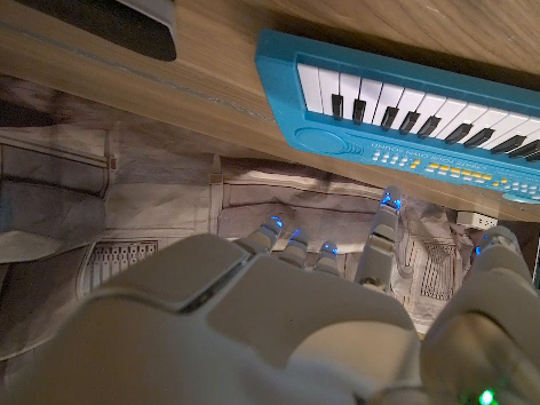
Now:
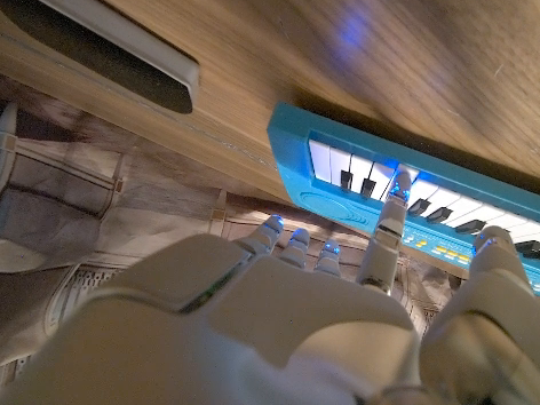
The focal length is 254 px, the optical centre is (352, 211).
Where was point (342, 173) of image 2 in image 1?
[333, 97]
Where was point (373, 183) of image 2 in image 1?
[363, 103]
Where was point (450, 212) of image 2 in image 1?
[438, 120]
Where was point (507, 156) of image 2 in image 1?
[486, 50]
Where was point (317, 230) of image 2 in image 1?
[315, 183]
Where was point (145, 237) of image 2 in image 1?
[151, 209]
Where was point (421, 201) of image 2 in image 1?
[411, 115]
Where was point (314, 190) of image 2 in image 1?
[307, 124]
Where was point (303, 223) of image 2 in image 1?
[300, 177]
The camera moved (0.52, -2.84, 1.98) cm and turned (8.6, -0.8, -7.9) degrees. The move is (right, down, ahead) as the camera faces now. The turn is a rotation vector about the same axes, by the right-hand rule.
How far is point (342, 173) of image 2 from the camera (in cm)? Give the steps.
In image 1: (333, 97)
Lens distortion: small, but non-square pixels can throw off triangulation
Estimated depth ≈ 20.9 cm
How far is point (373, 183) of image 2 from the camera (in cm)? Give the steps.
In image 1: (363, 103)
Lens distortion: small, but non-square pixels can throw off triangulation
Estimated depth ≈ 20.8 cm
